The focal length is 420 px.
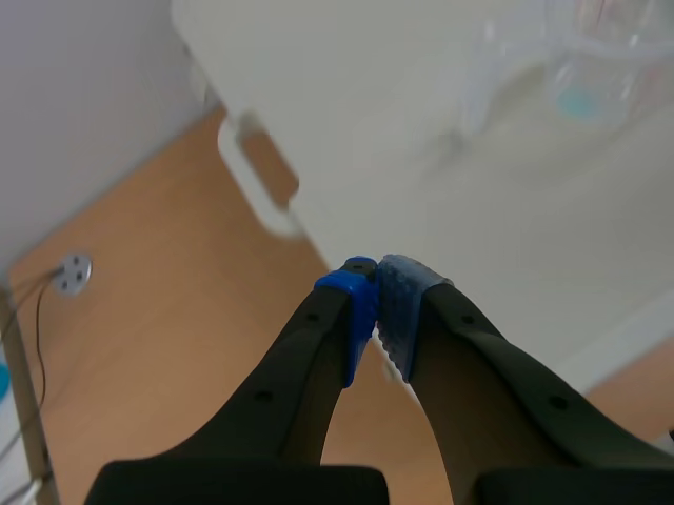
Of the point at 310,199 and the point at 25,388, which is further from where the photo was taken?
the point at 25,388

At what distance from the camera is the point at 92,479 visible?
0.539m

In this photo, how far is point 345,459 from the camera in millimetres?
463

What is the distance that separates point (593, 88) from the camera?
0.277 meters

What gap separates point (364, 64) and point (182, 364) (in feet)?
1.426

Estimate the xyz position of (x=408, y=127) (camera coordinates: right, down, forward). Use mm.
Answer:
(51, -99, 309)

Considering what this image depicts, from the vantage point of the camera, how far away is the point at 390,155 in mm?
306

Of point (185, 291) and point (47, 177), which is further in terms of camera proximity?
point (47, 177)

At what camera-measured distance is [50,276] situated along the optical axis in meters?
0.662

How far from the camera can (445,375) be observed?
93 mm

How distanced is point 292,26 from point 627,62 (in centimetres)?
26.7

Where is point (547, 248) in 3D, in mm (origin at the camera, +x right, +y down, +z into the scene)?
(129, -7, 256)

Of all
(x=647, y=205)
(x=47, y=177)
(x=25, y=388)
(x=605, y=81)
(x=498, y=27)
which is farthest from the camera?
(x=47, y=177)

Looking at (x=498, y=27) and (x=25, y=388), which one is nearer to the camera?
(x=498, y=27)

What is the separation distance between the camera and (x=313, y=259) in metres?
0.547

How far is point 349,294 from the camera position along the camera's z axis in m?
0.107

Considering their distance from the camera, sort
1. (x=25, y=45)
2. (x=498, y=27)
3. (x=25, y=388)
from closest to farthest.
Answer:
(x=498, y=27), (x=25, y=45), (x=25, y=388)

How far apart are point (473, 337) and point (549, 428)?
0.084 feet

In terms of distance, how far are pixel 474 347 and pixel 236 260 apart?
1.719 ft

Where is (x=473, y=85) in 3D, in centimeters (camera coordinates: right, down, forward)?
(9.8, -13.0, 30.5)

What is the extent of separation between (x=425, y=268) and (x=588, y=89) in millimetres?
245

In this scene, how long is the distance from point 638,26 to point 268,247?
442 mm

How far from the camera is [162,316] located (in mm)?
582
